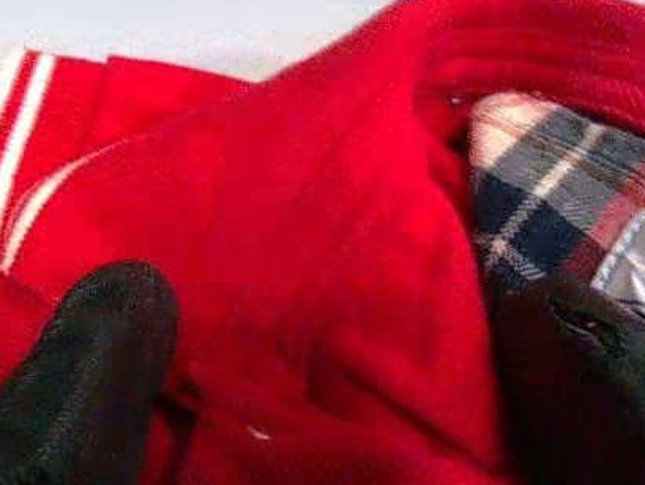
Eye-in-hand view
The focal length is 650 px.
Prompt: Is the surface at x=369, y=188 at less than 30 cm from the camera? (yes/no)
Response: Yes

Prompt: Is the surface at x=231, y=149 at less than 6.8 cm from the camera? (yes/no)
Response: No

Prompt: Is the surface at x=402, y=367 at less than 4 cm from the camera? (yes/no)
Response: No

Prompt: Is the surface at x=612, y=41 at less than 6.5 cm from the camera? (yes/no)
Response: No

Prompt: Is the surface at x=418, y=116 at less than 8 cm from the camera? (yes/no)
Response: No

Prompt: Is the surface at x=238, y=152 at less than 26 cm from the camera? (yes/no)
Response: Yes

